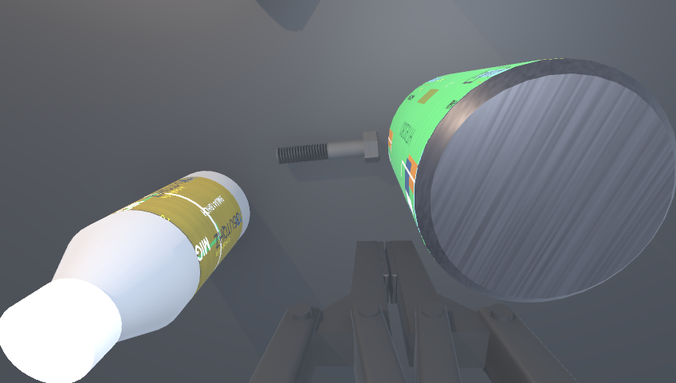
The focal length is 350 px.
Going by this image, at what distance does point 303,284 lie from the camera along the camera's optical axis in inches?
9.35

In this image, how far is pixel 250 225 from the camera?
228mm

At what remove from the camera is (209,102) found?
207 millimetres

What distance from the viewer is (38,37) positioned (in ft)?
0.665

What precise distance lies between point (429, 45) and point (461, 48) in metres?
0.018

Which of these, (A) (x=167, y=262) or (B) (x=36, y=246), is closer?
(A) (x=167, y=262)

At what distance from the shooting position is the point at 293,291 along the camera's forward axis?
23.9 centimetres

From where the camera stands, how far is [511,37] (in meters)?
0.189

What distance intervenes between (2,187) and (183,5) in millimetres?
171

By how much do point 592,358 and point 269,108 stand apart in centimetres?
27.0

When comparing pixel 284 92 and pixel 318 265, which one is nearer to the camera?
pixel 284 92

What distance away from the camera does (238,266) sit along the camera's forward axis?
0.237 m

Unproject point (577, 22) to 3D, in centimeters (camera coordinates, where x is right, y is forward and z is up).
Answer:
(12.5, 18.5, 8.8)

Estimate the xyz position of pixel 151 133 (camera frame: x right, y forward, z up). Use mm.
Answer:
(-113, 215, 35)

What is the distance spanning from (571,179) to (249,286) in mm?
201

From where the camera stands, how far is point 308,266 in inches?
9.20

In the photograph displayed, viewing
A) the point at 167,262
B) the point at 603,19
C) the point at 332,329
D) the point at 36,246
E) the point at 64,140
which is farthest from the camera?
the point at 36,246
